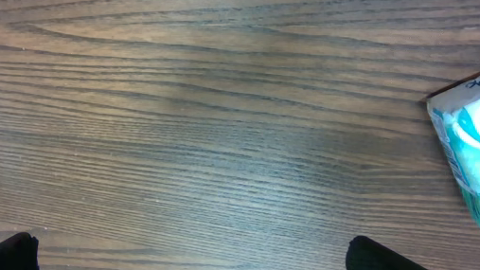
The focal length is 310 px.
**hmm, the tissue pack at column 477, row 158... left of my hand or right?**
right

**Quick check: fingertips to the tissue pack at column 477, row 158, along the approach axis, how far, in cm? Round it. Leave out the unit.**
5

